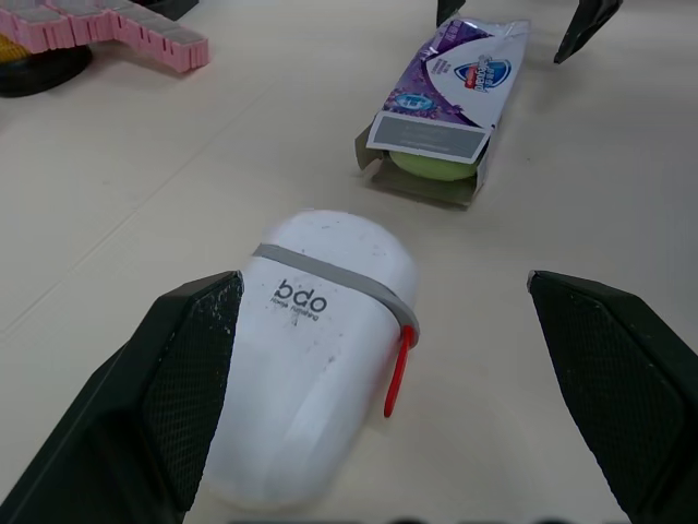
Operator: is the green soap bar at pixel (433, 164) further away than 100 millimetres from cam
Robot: yes
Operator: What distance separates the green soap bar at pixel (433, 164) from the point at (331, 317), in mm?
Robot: I'd say 112 millimetres.
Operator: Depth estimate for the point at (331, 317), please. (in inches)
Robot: Somewhere near 5.6 inches.
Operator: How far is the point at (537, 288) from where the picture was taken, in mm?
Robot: Maybe 100 millimetres.
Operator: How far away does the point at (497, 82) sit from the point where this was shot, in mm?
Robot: It's 232 millimetres away.
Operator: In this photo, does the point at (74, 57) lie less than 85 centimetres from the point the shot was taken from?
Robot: yes
